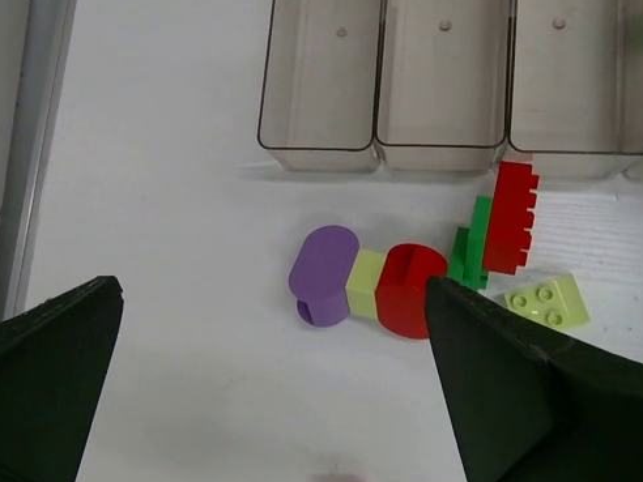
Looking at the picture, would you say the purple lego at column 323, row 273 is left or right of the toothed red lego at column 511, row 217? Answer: left
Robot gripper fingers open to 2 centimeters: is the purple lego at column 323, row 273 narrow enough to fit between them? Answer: no
